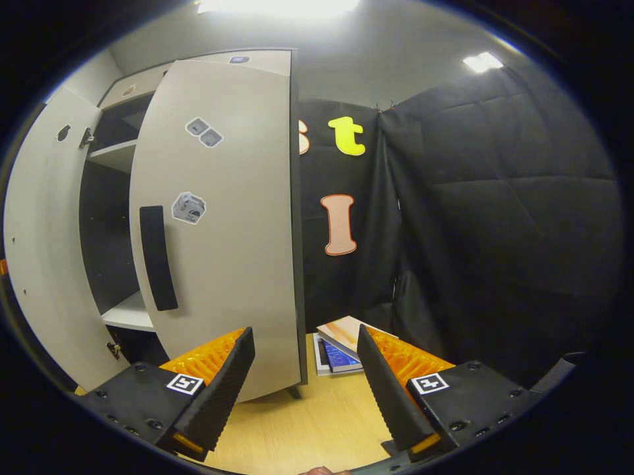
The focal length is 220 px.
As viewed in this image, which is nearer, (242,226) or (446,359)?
(242,226)

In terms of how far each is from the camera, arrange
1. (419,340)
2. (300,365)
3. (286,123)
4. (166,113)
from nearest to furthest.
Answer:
(166,113) < (286,123) < (300,365) < (419,340)

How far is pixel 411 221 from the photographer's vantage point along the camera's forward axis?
91.8 cm

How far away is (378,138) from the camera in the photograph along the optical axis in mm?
1026

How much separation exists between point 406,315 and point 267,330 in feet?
2.74

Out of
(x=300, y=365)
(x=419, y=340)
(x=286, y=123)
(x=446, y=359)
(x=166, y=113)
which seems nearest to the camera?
(x=166, y=113)

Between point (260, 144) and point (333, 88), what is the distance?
1.11m

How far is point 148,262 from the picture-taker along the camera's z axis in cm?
20.0

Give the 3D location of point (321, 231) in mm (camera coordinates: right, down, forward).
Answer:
(19, -30, 897)

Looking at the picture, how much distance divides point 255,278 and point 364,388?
56.0cm

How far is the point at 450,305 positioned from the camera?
70.4 cm

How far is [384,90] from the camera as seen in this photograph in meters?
1.02

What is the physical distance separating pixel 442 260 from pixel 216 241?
82.0cm

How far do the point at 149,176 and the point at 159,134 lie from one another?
7.0cm

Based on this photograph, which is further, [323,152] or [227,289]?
[323,152]

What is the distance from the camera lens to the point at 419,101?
0.73 m

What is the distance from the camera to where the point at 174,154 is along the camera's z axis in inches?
8.54

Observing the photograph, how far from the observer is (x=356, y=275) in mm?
983

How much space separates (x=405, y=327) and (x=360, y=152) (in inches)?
40.35

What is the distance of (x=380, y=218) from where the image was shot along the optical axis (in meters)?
1.01

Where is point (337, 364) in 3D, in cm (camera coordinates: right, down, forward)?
(7.2, 45.6, 55.5)

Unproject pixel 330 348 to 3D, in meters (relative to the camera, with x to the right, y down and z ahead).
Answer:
(0.052, 0.437, 0.637)
